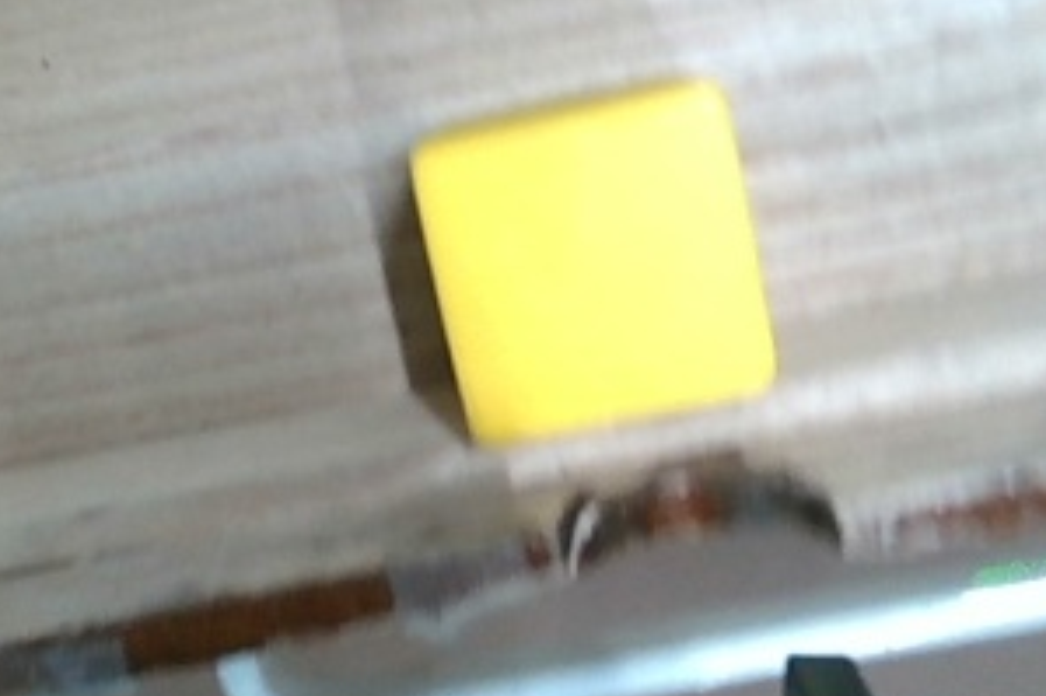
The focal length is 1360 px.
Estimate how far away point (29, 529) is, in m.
0.234
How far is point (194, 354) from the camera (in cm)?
26.3
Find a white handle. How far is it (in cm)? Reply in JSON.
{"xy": [295, 694], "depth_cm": 24.0}
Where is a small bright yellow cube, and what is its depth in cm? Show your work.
Location: (592, 250)
Edges: (439, 293), (751, 231)
Size in the image = sqrt((751 - 439)**2 + (293 - 231)**2) = 318 px
Actual size ~ 4.9 cm
Depth = focal length * actual size / size in the image = 1360 * 4.9 / 318 = 21.0 cm
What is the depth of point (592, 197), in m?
0.209
